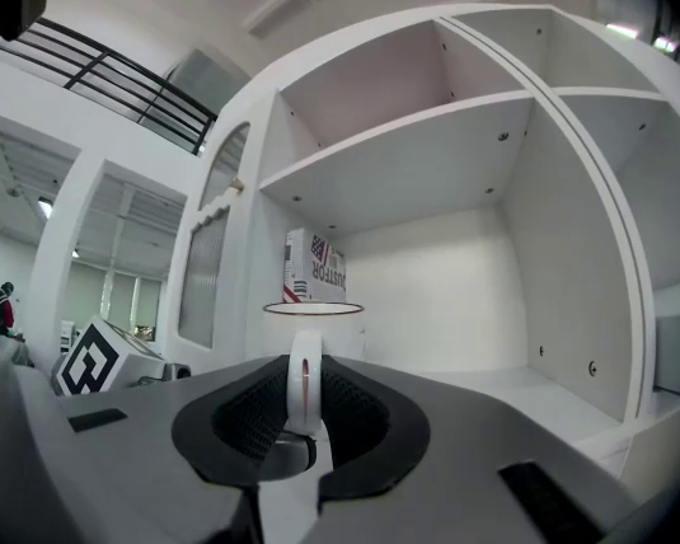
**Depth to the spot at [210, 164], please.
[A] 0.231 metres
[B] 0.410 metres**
[B]

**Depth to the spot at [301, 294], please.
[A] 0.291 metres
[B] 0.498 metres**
[A]

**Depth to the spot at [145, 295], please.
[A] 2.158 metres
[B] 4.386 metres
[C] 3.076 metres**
[B]

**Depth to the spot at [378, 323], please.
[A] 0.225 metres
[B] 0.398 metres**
[B]

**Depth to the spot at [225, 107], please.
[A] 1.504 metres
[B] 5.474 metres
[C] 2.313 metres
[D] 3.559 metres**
[A]

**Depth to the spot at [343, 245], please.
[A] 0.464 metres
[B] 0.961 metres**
[A]

